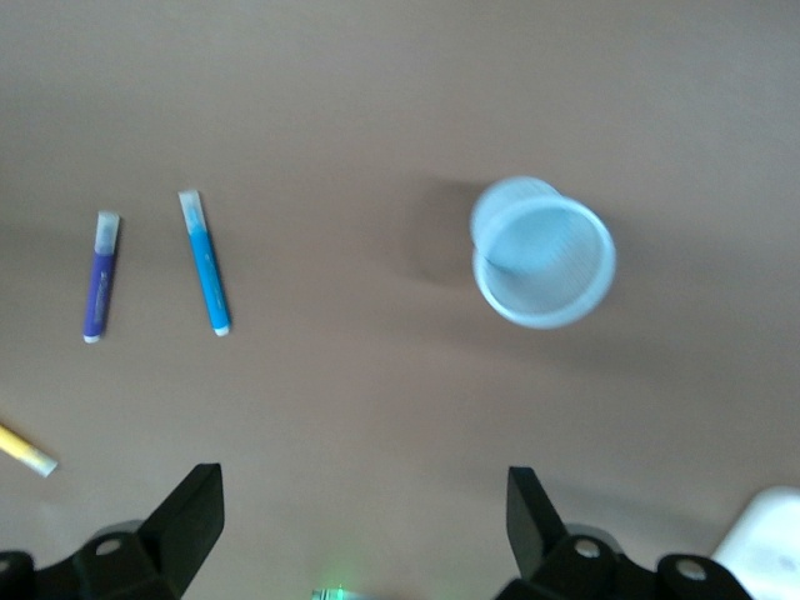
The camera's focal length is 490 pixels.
Along its own axes, the gripper should go toward the blue cup at <545, 255> by 13.5 cm right and 7.0 cm up.
The Euclidean distance from the gripper fingertips to the blue marker at <190, 199> is 33.3 cm.
The gripper-frame move from the fingertips to the purple marker at <106, 219> is 24.4 cm left, 10.1 cm up and 26.9 cm forward.
